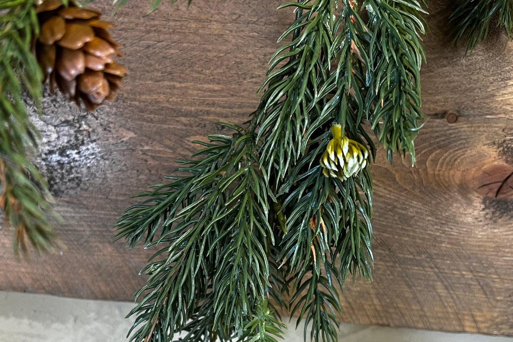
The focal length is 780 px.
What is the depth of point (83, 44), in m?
0.24
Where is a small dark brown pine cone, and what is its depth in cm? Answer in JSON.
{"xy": [77, 53], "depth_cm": 23.8}
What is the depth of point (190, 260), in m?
0.31
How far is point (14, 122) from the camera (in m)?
0.23
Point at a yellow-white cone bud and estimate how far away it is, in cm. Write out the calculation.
Pixel: (343, 156)
Endpoints: (340, 126), (345, 180)
Apparent size = √((345 − 340)² + (180 − 126)²) = 54 px
True size ≈ 2.0 cm
Distance from the camera = focal length × true size ÷ apparent size = 780 × 2.0 ÷ 54 = 28.9 cm
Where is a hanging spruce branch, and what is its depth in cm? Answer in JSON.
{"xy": [280, 221], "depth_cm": 31.7}
